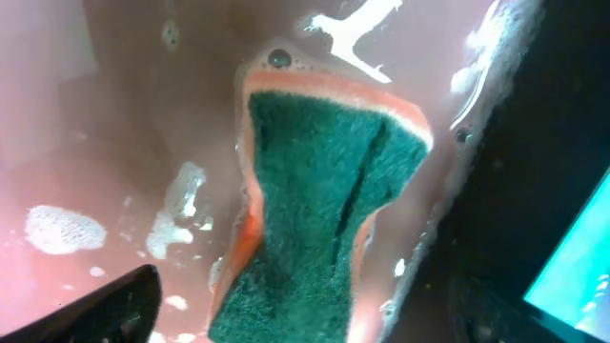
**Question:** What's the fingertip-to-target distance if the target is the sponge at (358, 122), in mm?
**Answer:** I estimate 53mm.

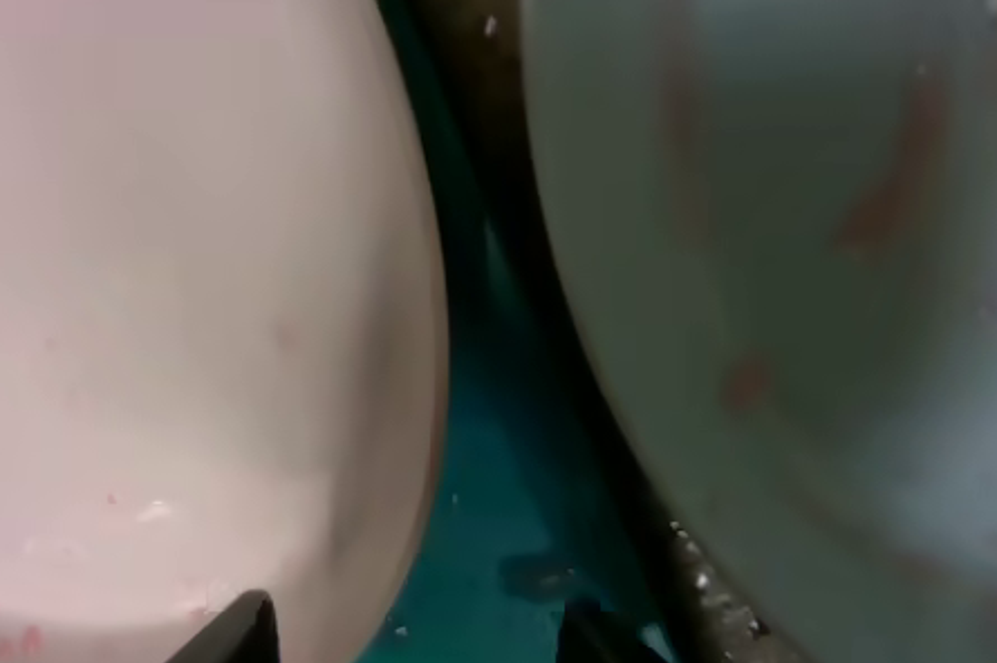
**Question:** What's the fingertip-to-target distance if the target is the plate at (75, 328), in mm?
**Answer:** I estimate 68mm.

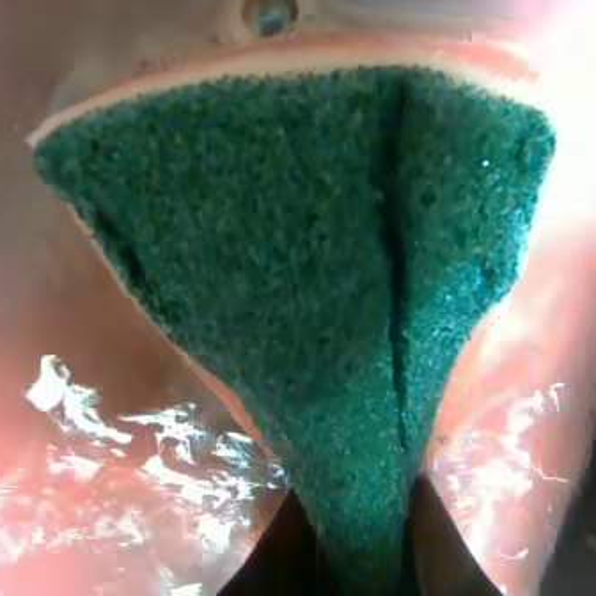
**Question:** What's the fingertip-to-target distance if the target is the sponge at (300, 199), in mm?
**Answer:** I estimate 55mm.

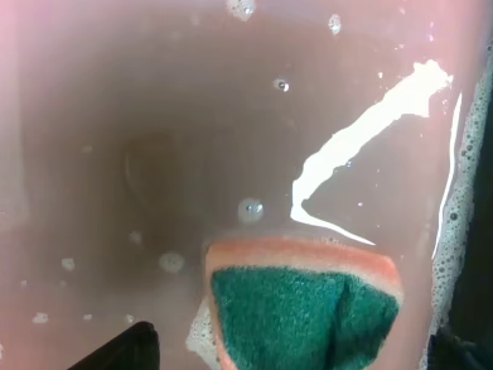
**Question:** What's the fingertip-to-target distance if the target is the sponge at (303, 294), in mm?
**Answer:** I estimate 12mm.

